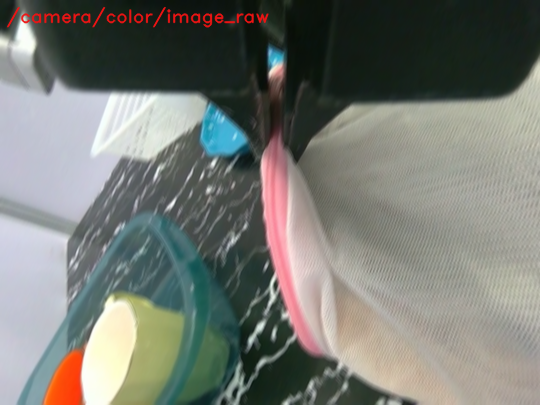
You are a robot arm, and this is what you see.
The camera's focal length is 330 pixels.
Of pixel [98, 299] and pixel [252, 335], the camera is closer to pixel [252, 335].
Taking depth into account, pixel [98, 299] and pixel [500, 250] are 18.1 in apart.
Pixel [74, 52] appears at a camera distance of 1.3 in.
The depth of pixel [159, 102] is 20.4 in.
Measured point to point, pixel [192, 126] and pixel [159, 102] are 4.0 in apart.
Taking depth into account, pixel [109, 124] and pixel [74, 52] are 28.7 in apart.
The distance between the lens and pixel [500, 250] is 5.3 in.
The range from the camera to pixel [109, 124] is 26.6 in.
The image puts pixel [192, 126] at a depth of 24.1 in.
